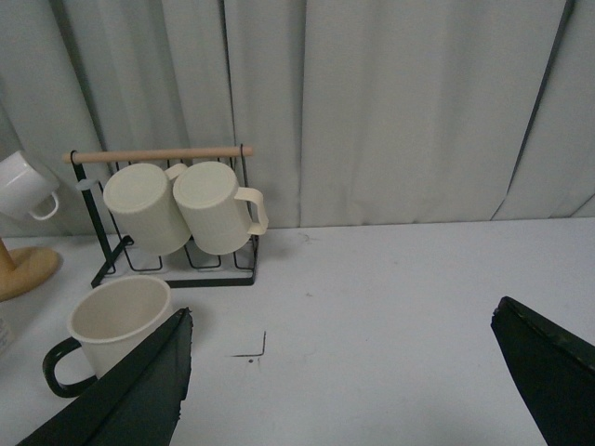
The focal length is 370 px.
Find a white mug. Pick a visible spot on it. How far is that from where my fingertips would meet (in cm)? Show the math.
Where the fingertips would meet: at (327, 310), depth: about 10.0 cm
White mug: at (209, 195), depth: about 42.1 cm
Ahead = object depth - fingertip depth = 42.1 - 10.0 = 32.1 cm
Right of the fingertips: about -10.8 cm
Down from the fingertips: about -5.9 cm
Distance = sqrt(ahead^2 + right^2 + down^2) = sqrt(32.1^2 + (-10.8)^2 + (-5.9)^2) = 34.4 cm
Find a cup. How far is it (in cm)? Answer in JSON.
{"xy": [125, 308], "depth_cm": 40.8}
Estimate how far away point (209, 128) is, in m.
0.519
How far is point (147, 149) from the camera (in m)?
0.536
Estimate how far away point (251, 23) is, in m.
0.444
